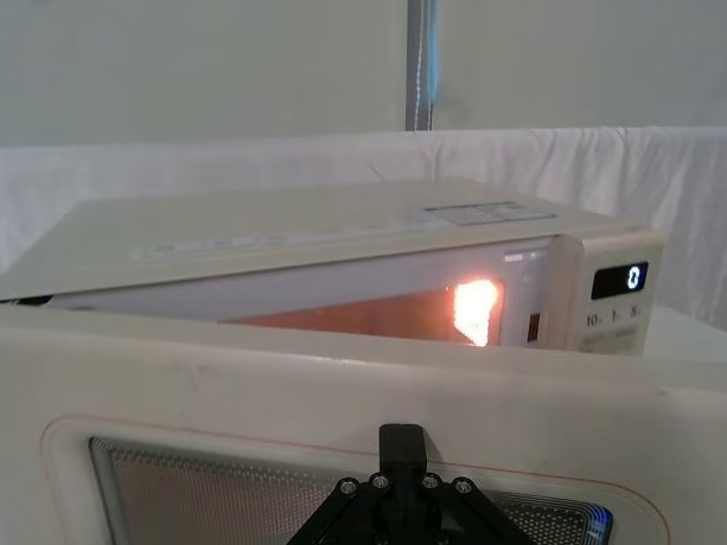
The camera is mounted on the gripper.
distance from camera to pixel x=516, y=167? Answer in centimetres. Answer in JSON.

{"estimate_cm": 69.9}

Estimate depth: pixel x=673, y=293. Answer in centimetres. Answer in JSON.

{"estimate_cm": 92.6}

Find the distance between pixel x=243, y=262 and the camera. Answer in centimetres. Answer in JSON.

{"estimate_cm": 26.7}

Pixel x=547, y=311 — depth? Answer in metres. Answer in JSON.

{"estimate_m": 0.333}

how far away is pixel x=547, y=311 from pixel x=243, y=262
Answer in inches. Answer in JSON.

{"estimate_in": 8.4}

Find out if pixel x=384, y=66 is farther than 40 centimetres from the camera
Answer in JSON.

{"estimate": true}

